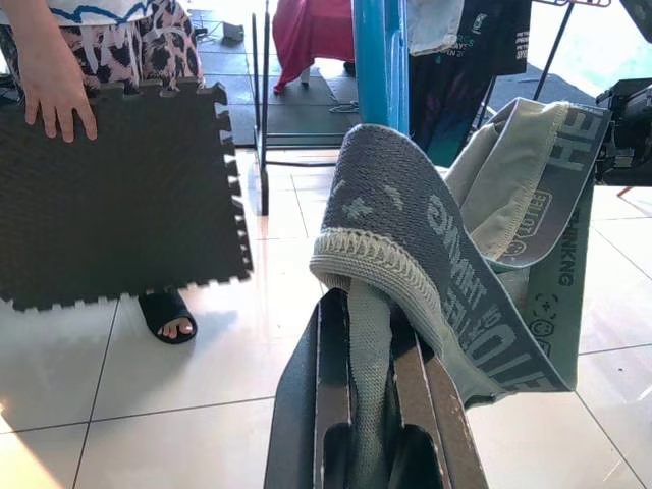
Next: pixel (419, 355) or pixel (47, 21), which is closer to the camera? Pixel (419, 355)
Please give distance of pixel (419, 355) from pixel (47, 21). 0.702 m
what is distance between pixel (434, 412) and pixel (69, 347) 1.120 m
